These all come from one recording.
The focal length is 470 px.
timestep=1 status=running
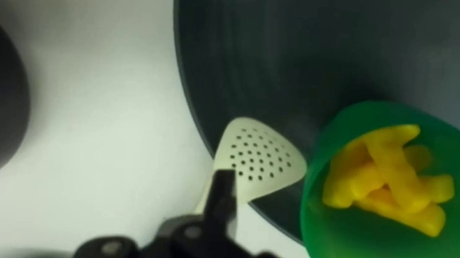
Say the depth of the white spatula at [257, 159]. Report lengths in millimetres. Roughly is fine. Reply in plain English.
Looking through the camera, the white spatula at [257, 159] is about 207 millimetres away.

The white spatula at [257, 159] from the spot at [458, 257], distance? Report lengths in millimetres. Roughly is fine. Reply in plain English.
A string stretched from the white spatula at [257, 159] to the spot at [458, 257] would measure 96 millimetres.

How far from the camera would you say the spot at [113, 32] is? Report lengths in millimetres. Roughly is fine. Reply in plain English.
The camera is separated from the spot at [113, 32] by 251 millimetres.

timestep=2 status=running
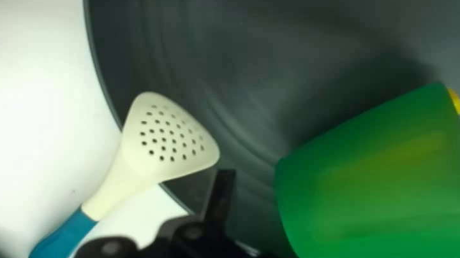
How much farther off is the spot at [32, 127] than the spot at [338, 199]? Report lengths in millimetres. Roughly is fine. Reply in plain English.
The depth of the spot at [32, 127] exceeds that of the spot at [338, 199] by 59 millimetres.

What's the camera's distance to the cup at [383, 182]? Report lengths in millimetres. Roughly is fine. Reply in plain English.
From the viewpoint of this photo, the cup at [383, 182] is 182 millimetres away.

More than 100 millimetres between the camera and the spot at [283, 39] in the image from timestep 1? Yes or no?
Yes.

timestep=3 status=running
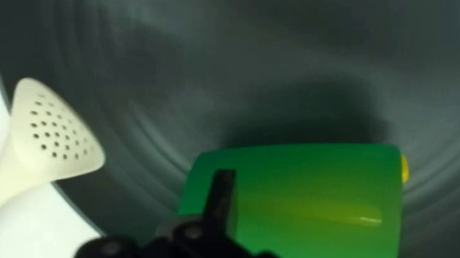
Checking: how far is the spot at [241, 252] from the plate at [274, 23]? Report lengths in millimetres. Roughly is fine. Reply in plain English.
The Euclidean distance from the spot at [241, 252] to the plate at [274, 23] measures 126 millimetres.

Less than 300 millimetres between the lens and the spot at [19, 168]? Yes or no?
Yes.

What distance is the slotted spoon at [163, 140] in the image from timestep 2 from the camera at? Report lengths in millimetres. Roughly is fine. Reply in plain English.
Looking through the camera, the slotted spoon at [163, 140] in the image from timestep 2 is about 193 millimetres away.

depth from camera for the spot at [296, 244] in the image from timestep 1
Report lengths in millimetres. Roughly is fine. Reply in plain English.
The spot at [296, 244] in the image from timestep 1 sits 278 millimetres from the camera.

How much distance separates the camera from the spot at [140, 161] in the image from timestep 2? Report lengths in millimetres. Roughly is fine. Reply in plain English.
The spot at [140, 161] in the image from timestep 2 appears at a camera distance of 203 millimetres.

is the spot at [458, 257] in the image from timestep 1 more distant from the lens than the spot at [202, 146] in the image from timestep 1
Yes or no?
No.

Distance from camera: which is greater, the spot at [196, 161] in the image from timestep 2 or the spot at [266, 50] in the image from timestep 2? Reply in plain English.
Of the spot at [196, 161] in the image from timestep 2 and the spot at [266, 50] in the image from timestep 2, the one sitting further away is the spot at [266, 50] in the image from timestep 2.

